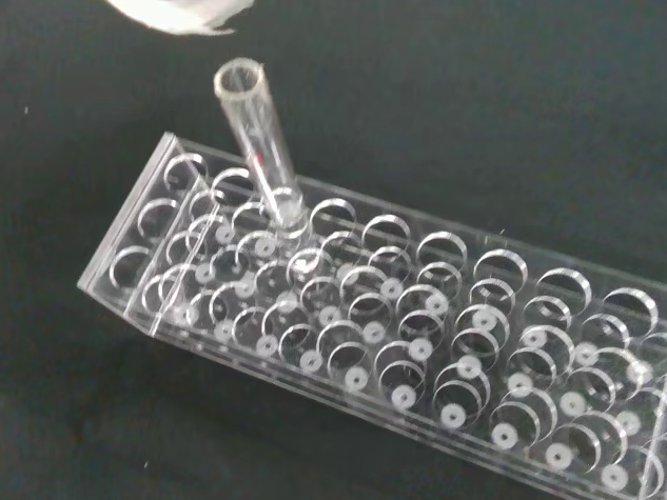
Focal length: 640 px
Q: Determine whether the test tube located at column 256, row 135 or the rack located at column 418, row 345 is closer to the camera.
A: test tube
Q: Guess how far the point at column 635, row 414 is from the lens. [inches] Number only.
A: 11.3
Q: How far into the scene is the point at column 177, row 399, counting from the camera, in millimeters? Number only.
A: 318
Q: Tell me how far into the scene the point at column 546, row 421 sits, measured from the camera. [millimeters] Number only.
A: 291
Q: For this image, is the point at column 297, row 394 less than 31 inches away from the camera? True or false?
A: True.
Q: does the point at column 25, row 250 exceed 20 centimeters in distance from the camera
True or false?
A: True.
